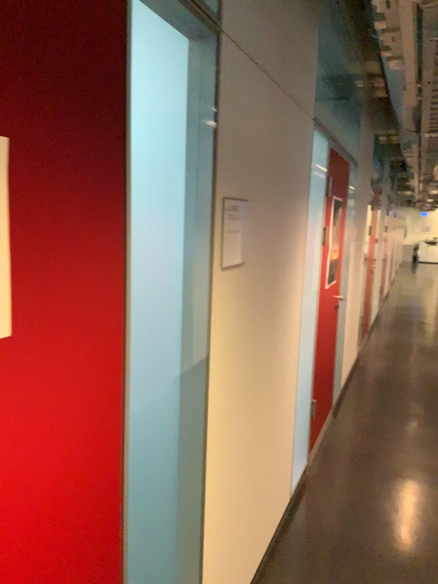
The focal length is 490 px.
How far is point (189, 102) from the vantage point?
1.41 metres

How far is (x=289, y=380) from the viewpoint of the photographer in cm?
249

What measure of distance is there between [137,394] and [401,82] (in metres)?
1.96

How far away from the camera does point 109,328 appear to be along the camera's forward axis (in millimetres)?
960

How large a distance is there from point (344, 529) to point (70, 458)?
2241mm

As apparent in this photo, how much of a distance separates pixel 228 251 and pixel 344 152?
9.74 ft

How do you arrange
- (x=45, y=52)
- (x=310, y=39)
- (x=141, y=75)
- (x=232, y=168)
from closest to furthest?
(x=45, y=52), (x=141, y=75), (x=232, y=168), (x=310, y=39)

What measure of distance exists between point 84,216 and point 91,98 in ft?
0.67

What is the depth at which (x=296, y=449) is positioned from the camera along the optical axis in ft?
9.23

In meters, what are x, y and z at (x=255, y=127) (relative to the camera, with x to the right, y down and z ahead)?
(0.13, -0.54, 1.67)

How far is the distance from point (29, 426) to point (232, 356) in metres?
0.99

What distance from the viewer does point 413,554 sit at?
249 cm

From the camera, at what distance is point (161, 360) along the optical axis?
1401 millimetres

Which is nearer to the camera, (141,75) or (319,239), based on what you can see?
(141,75)

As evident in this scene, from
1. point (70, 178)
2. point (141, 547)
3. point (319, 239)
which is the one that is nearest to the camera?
point (70, 178)

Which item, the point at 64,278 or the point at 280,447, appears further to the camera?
the point at 280,447

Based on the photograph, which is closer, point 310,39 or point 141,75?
point 141,75

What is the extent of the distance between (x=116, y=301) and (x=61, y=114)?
360 millimetres

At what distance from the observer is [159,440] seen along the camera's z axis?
1414 mm

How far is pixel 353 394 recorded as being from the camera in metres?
4.78

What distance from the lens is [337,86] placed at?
4242mm

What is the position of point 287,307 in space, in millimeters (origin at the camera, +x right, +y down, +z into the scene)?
(327, 105, 2307)

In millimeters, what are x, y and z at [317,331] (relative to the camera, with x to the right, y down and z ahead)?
(645, 294, 3189)
